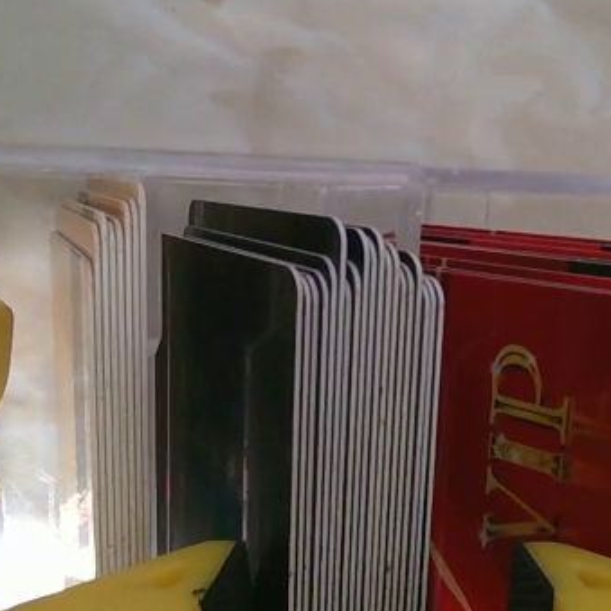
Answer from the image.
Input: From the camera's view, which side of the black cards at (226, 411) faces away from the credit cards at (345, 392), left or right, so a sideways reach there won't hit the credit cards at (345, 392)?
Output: left
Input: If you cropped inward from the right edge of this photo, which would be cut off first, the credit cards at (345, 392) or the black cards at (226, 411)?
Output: the credit cards
